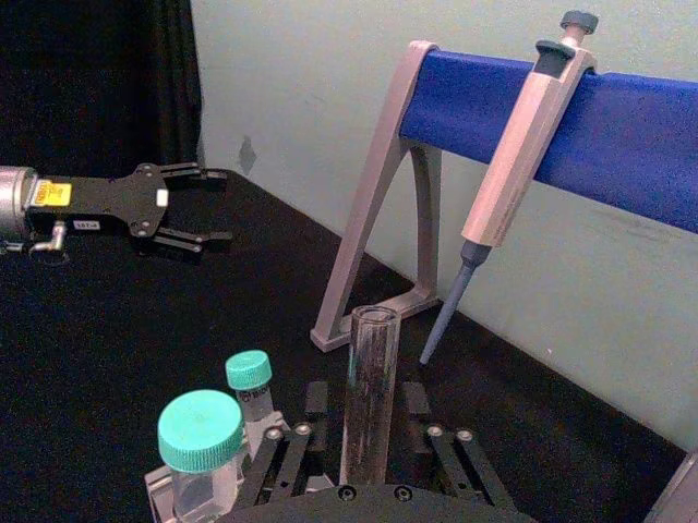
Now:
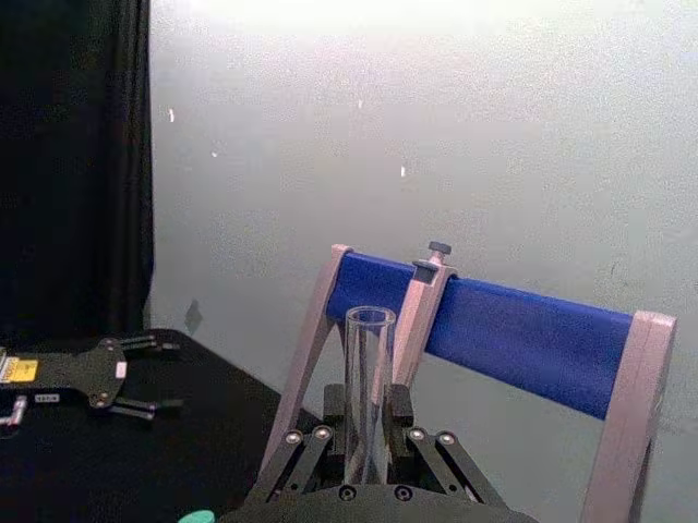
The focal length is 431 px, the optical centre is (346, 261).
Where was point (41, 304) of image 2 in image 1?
[93, 139]
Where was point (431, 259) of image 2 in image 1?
[564, 40]
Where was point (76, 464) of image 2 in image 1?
[136, 293]
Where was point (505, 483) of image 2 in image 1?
[595, 342]
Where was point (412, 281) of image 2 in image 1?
[532, 75]
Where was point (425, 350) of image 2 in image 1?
[536, 176]
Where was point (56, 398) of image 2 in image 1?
[96, 225]
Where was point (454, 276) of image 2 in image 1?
[592, 70]
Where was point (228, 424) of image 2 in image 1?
[285, 264]
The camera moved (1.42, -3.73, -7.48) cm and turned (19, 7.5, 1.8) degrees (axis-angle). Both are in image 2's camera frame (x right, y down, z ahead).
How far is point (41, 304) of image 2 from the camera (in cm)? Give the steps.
Same point in image 1: (93, 139)
Lens distortion: small
Corrected for the turn = (93, 139) rotated by (-19, -7.5, -1.8) degrees = (20, 290)
Shift in x = 20 − 41 = -21 px
Pixels from centre = 20 − 346 = -326 px
Depth = (focal length × move right − pixels from centre × move ahead) / shift = (431 × 1.42 − (-326) × (-7.48)) / (-21) = (612.02 − 2438.48) / (-21) = -1826.46 / (-21) = 87.0 cm
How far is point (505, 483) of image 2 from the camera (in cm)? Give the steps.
Same point in image 1: (595, 342)
Lens distortion: small
Corrected for the turn = (595, 342) rotated by (-19, -7.5, -1.8) degrees = (554, 486)
Shift in x = 554 − 505 = 49 px
Pixels from centre = 554 − 346 = 208 px
Depth = (focal length × move right − pixels from centre × move ahead) / shift = (431 × 1.42 − 208 × (-7.48)) / 49 = (612.02 − (-1555.84)) / 49 = 2167.86 / 49 = 44.2 cm
